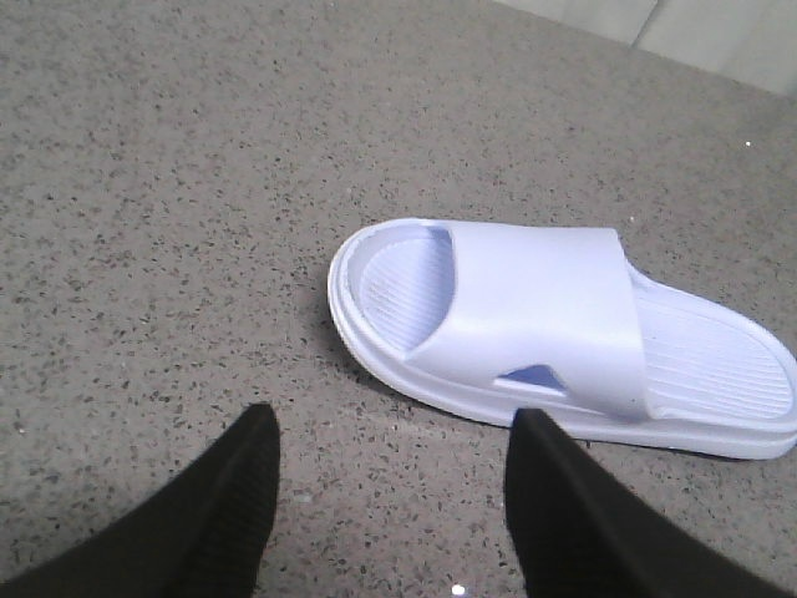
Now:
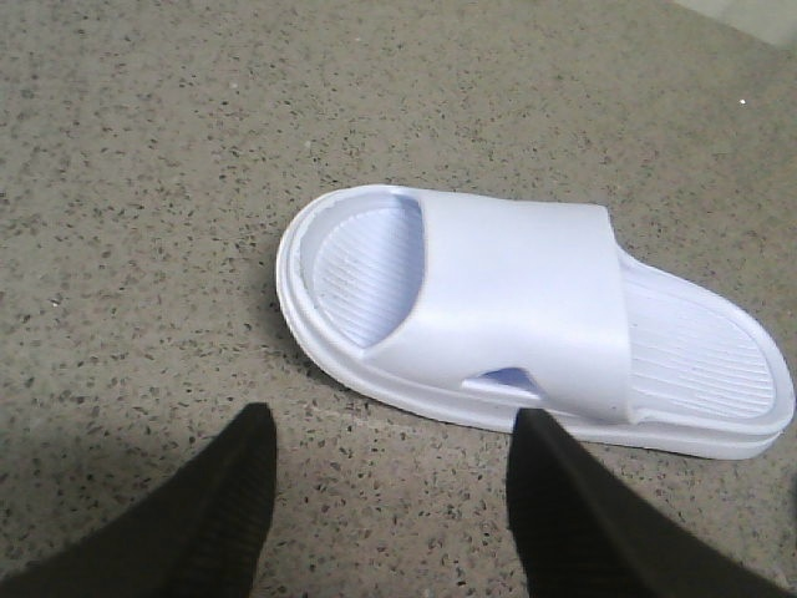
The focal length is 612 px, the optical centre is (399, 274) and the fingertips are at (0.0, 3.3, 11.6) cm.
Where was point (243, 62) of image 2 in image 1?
[292, 127]
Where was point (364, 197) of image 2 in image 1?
[400, 228]
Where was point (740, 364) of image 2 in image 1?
[758, 372]
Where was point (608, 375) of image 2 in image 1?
[626, 376]
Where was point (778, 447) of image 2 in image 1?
out of view
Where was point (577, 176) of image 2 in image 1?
[592, 211]
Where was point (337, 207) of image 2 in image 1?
[377, 236]
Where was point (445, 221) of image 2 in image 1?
[472, 244]
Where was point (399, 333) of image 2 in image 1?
[435, 336]
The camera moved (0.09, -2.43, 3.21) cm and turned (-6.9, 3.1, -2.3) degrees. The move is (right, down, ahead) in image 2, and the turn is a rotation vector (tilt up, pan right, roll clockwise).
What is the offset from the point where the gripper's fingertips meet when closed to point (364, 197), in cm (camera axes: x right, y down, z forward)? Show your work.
Same point in image 1: (400, 228)
Lens distortion: small
With the camera's turn undone = (400, 228) rotated by (6.9, -3.1, 2.3) degrees = (370, 152)
Parallax in y = 152 − 197 = -45 px
Pixels from centre = 152 − 274 = -122 px
Depth = (focal length × move down − pixels from centre × move ahead) ÷ parallax = (612 × (-2.43) − (-122) × 3.21) ÷ (-45) = (-1487.16 − (-391.62)) ÷ (-45) = -1095.54 ÷ (-45) = 24.3 cm
Right of the camera = (x − centre x) × depth ÷ focal length = (364 − 399) × 24.3 ÷ 612 = -1.4 cm
Down from the camera = (y − centre y) × depth ÷ focal length = (197 − 274) × 24.3 ÷ 612 = -3.1 cm
Offset = (right, down, depth) − fingertips = (-1.4, -3.1, 24.3) − (0.0, 3.3, 11.6) = (-1.4, -6.4, 12.7) cm
Would closing now pinch that exact spot? no
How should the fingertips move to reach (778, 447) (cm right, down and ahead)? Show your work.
Same point in image 1: out of view, so can't triangulate
Depth ≈ 29.8 cm
Right of the camera ≈ 18.3 cm
Down from the camera ≈ 8.3 cm
Offset = (right, down, depth) − fingertips = (18.3, 8.3, 29.8) − (0.0, 3.3, 11.6) = (18.3, 5.0, 18.2) cm
Would closing now pinch that exact spot? no
